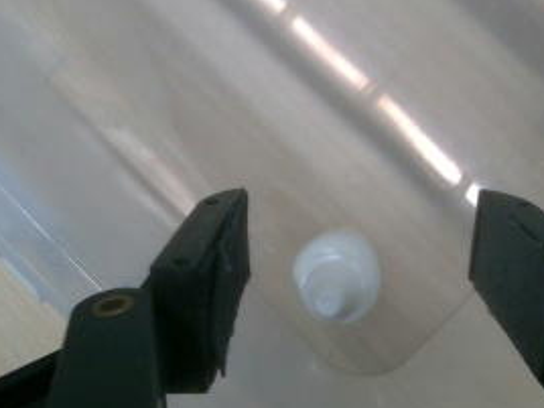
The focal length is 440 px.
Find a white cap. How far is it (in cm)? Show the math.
Position in the image: (337, 268)
Edges: (319, 237), (359, 317)
Apparent size = sqrt((359 - 319)^2 + (317 - 237)^2) = 89 px
Physical size: about 4.1 cm
Distance = focal length * physical size / apparent size = 440 * 4.1 / 89 = 20.3 cm
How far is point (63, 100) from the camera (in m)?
0.210
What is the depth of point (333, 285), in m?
0.197
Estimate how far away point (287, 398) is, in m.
0.201
